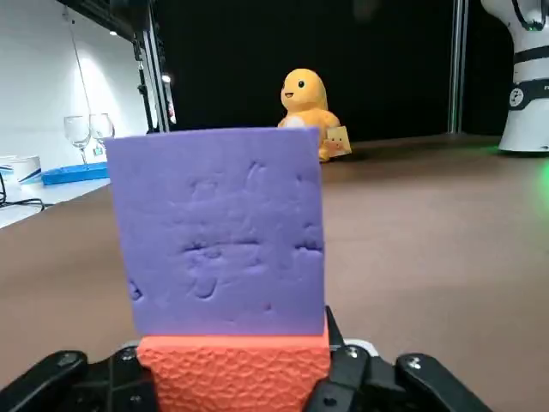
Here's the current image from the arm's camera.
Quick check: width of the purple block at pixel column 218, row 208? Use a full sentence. The estimated width of the purple block at pixel column 218, row 208 is 5.6 cm.
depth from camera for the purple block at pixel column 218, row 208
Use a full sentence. The camera's distance to the purple block at pixel column 218, row 208 comes out to 8.8 cm.
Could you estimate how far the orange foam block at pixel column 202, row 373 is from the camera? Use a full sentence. Measured from the camera, the orange foam block at pixel column 202, row 373 is 9.7 cm away.
